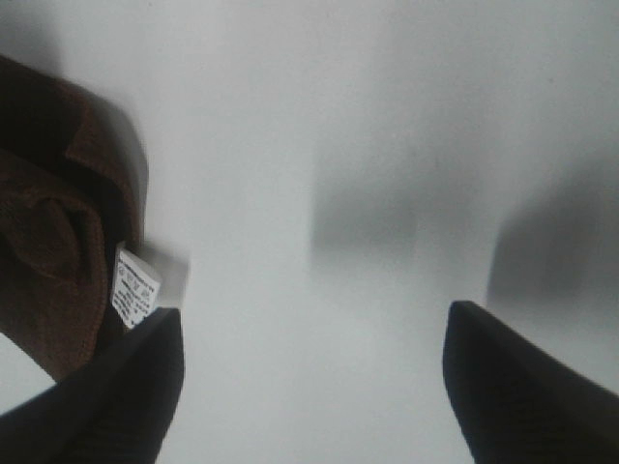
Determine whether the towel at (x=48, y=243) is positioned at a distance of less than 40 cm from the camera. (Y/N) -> Y
